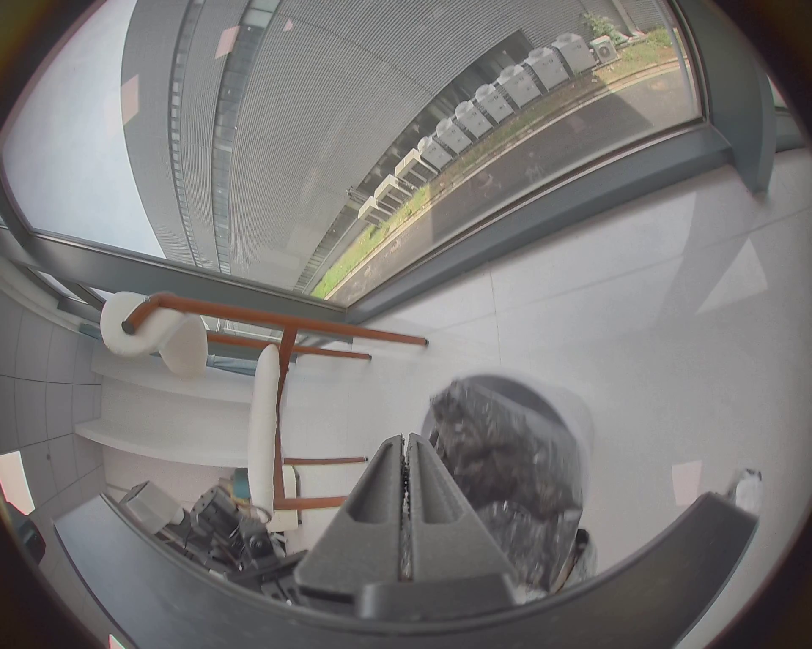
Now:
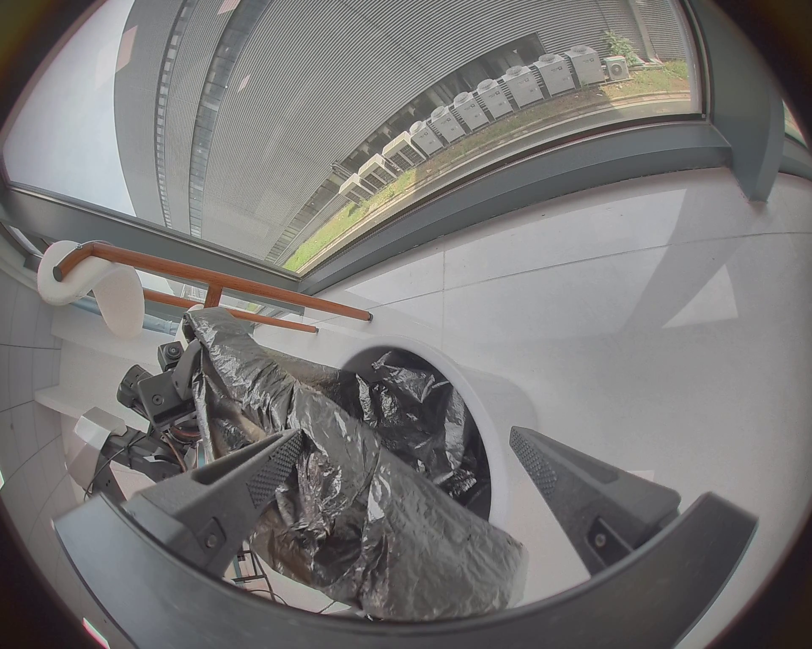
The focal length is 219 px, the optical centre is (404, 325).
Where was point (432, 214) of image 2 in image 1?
[475, 245]
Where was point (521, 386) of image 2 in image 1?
[576, 392]
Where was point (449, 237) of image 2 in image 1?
[494, 264]
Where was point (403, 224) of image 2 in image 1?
[448, 254]
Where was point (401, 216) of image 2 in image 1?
[445, 247]
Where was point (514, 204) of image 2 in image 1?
[550, 230]
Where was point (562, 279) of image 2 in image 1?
[600, 295]
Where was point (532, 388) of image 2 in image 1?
[586, 392]
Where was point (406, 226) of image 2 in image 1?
[451, 256]
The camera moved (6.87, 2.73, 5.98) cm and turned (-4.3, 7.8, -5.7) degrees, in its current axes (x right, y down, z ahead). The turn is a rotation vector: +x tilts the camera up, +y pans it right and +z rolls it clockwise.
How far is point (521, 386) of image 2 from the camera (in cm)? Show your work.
Same point in image 1: (576, 392)
Lens distortion: too large to triangulate
Depth by eye: about 31.7 cm
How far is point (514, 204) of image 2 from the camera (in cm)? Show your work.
Same point in image 1: (550, 230)
Lens distortion: too large to triangulate
Depth by eye: about 37.3 cm
